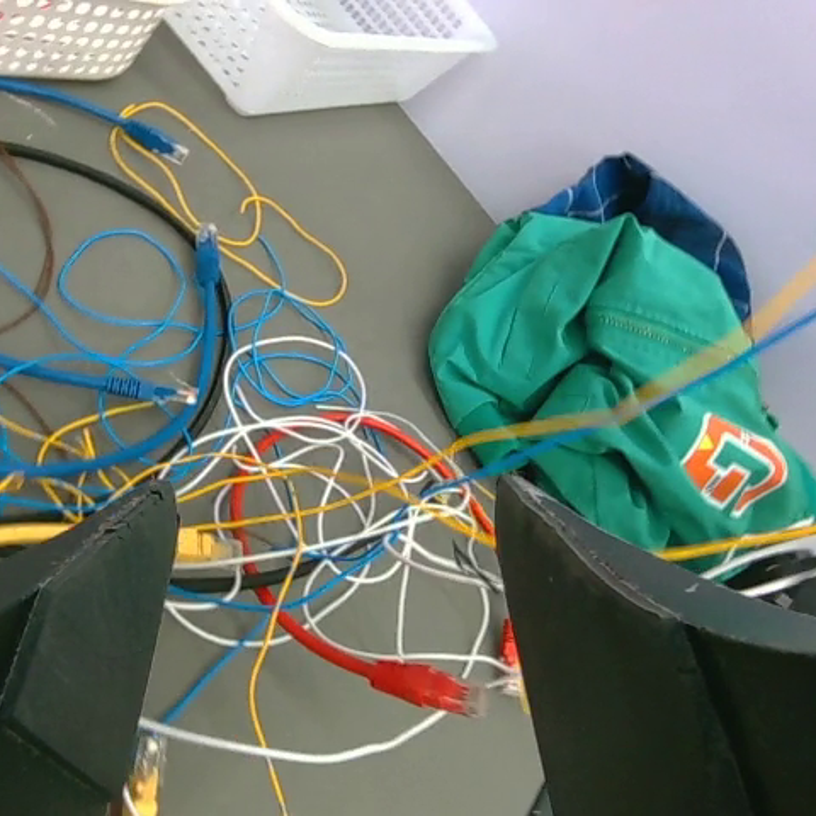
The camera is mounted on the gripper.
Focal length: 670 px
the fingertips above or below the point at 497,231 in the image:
below
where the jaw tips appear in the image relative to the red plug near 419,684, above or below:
above
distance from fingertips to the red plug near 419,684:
131 millimeters
